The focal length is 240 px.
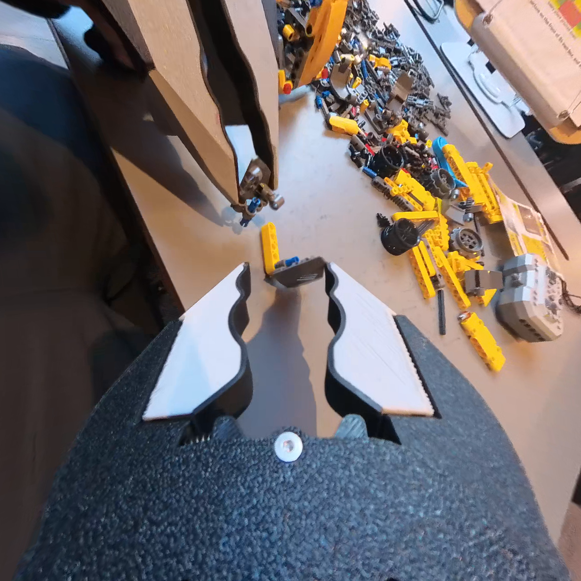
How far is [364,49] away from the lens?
1.093ft

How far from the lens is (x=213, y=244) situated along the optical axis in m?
0.168

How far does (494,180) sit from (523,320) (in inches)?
10.21

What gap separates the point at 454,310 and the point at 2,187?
413 millimetres

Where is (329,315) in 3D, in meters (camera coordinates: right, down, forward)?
(0.018, 0.012, 0.114)

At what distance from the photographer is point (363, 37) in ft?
1.156

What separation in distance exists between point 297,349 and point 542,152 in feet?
7.090

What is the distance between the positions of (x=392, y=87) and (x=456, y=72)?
31.7 centimetres

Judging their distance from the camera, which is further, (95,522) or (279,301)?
(279,301)

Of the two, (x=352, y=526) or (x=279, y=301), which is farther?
(x=279, y=301)

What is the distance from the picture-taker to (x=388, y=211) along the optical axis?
0.842 ft

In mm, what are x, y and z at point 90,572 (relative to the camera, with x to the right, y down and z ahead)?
(-30, 42, 37)

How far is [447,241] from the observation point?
0.893 feet

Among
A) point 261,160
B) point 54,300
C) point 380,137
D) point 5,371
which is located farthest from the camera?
point 380,137

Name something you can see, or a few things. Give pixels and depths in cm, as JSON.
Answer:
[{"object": "yellow beam", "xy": [270, 245], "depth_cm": 17.4}, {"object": "dark grey panel", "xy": [298, 275], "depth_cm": 15.7}]

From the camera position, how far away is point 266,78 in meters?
0.132

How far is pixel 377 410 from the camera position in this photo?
63 millimetres

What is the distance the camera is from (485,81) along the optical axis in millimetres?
492
